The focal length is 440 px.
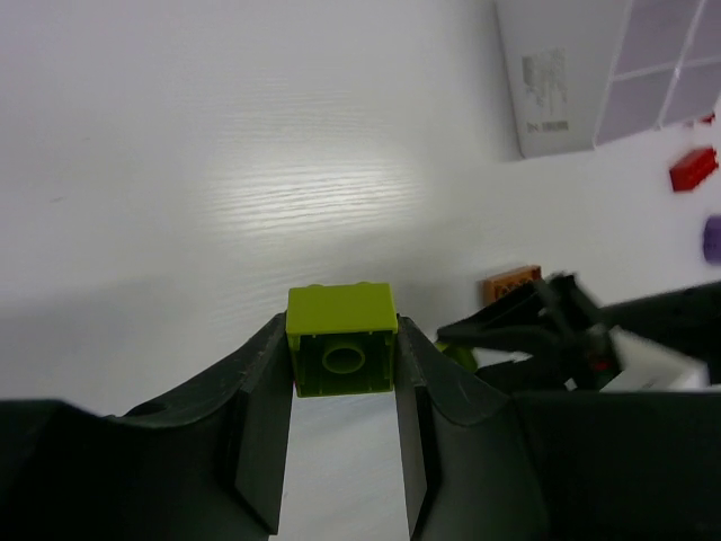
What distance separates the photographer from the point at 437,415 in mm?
68

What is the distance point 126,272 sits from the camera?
256 mm

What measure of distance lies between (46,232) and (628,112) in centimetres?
45.4

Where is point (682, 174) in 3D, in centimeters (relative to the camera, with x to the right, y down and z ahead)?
(37.2, -11.3, 51.2)

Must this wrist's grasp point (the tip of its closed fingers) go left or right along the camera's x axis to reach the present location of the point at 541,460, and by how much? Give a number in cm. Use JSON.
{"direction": "right", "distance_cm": 2.1}

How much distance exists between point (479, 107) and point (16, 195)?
330 mm

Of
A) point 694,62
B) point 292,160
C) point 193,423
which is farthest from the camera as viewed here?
point 694,62

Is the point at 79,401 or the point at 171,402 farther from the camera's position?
the point at 79,401

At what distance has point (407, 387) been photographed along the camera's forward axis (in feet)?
0.329

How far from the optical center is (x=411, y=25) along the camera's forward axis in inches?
13.18

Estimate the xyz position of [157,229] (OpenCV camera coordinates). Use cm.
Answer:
(-12.4, -2.5, 26.2)

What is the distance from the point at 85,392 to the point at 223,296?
3.69 inches

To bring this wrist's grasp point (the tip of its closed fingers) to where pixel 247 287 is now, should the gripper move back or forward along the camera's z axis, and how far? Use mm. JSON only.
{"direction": "forward", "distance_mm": 142}

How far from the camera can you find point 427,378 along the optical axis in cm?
9.0

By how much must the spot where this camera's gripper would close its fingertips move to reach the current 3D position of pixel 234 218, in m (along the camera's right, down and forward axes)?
(-0.077, -0.053, 0.135)

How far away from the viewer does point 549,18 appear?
13.23 inches

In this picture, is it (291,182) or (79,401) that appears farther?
(291,182)

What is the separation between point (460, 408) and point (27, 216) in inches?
10.11

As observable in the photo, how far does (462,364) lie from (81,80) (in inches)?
11.39

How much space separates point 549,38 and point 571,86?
1.64 inches

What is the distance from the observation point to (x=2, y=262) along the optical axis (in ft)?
0.749

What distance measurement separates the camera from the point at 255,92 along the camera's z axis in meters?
0.283

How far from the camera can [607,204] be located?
468mm

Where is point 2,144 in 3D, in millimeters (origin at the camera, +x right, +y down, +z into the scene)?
(-186, -65, 225)

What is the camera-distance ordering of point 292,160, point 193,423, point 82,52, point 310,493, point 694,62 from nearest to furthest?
point 193,423
point 82,52
point 292,160
point 310,493
point 694,62

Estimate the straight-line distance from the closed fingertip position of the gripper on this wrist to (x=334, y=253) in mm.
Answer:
173

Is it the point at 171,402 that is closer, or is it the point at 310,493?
the point at 171,402
